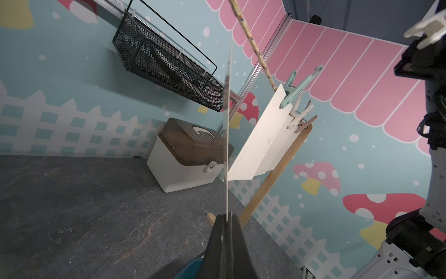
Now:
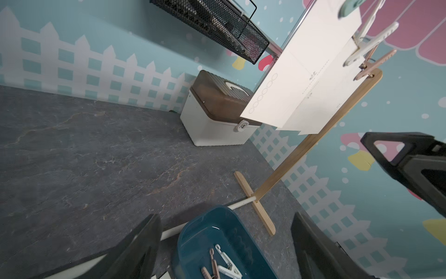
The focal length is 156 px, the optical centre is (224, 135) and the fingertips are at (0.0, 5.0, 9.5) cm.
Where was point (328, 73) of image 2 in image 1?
[278, 135]
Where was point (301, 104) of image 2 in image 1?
[264, 158]
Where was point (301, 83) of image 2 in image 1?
[263, 146]
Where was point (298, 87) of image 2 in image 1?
[260, 149]
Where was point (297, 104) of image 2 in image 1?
[261, 159]
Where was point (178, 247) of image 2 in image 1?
out of view
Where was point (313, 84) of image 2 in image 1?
[270, 145]
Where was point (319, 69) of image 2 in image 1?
[272, 136]
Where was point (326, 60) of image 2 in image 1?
[276, 130]
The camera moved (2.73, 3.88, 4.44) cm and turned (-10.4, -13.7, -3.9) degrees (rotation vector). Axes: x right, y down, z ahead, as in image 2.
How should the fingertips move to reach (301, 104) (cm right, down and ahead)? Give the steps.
In image 1: (264, 158)
Lens distortion: small, but non-square pixels can throw off triangulation
Depth ≈ 22.8 cm
Right of the camera ≈ 11.2 cm
Down from the camera ≈ -4.2 cm
From the fingertips = (right, down, depth) − fingertips = (11.2, -4.2, 22.8) − (0.0, 5.0, 9.5) = (11.2, -9.2, 13.3) cm
Between the fingers? no
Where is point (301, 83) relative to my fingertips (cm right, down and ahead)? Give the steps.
In image 1: (263, 146)
Lens distortion: small, but non-square pixels can throw off triangulation
Depth ≈ 19.2 cm
Right of the camera ≈ 9.4 cm
Down from the camera ≈ -6.0 cm
From the fingertips = (right, down, depth) − fingertips = (9.4, -6.0, 19.2) − (0.0, 5.0, 9.5) = (9.4, -11.0, 9.7) cm
Between the fingers? no
